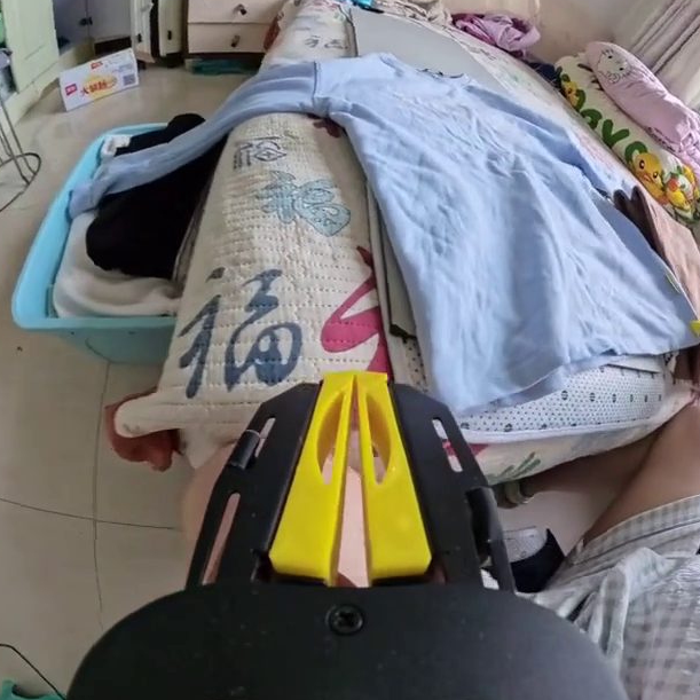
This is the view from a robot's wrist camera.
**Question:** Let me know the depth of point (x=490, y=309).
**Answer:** 28.9 cm.

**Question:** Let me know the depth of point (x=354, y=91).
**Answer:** 42.6 cm.

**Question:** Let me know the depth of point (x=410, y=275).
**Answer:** 27.3 cm.

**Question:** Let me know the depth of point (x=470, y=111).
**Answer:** 51.8 cm.

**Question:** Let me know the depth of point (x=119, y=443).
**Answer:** 29.6 cm.

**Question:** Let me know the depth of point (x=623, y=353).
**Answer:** 33.3 cm.

